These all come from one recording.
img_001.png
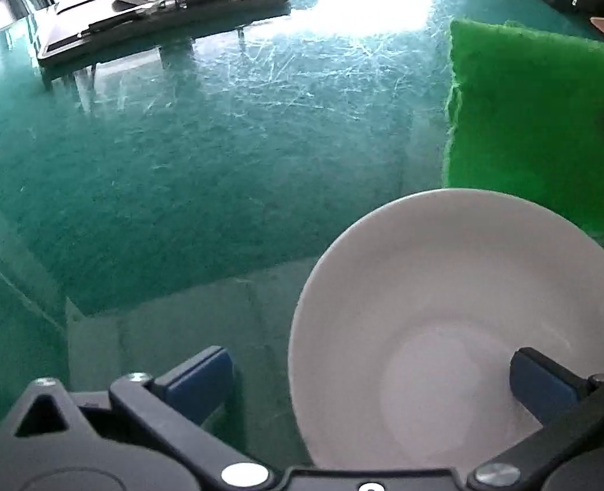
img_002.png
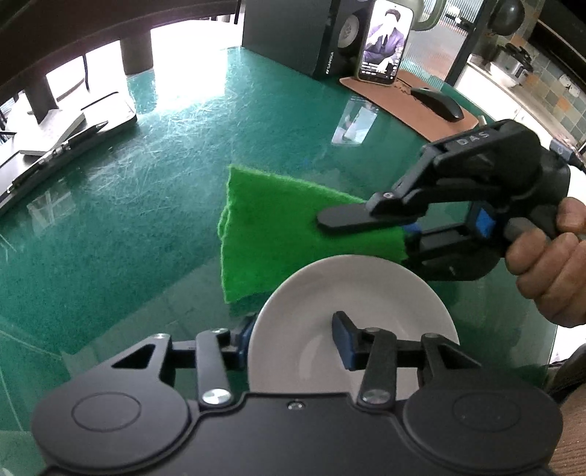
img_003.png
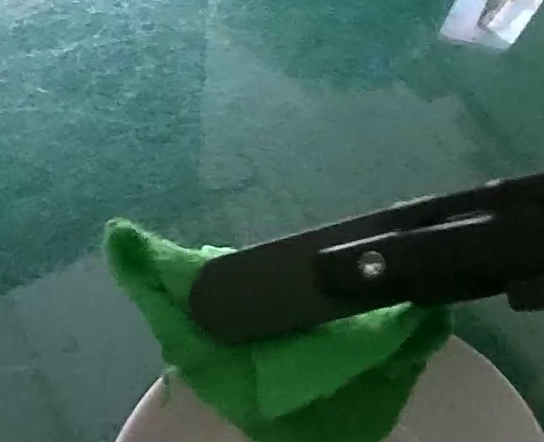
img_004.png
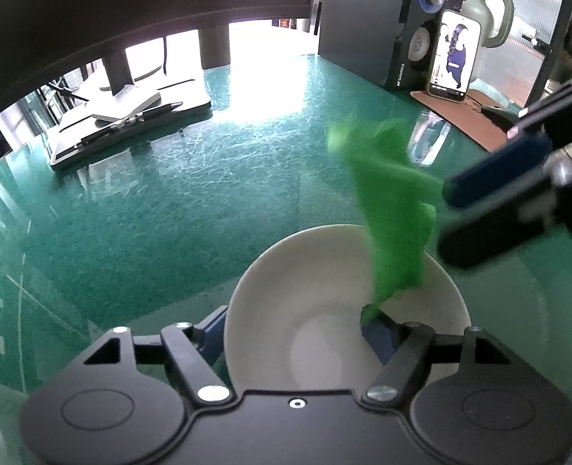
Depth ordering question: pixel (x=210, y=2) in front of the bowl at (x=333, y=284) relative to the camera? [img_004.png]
nope
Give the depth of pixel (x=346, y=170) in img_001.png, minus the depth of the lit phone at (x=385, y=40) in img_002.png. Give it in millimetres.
-106 mm
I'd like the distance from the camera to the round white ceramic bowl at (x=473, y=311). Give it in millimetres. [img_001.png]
approximately 129 mm
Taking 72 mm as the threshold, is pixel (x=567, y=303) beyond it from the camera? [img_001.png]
yep
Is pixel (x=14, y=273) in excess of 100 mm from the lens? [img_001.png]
yep
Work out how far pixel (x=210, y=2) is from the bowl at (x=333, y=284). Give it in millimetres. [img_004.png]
approximately 337 mm
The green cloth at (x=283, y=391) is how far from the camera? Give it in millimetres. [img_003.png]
approximately 126 mm
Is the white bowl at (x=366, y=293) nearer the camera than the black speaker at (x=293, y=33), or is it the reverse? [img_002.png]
the white bowl
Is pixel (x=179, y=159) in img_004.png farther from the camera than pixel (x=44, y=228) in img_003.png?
yep
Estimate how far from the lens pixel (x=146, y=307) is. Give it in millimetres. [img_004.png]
approximately 169 mm
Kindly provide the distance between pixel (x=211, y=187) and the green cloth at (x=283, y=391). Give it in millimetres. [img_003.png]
approximately 109 mm
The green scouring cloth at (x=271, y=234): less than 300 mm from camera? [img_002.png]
yep
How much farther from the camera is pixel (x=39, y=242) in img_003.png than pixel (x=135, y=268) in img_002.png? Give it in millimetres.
30 mm
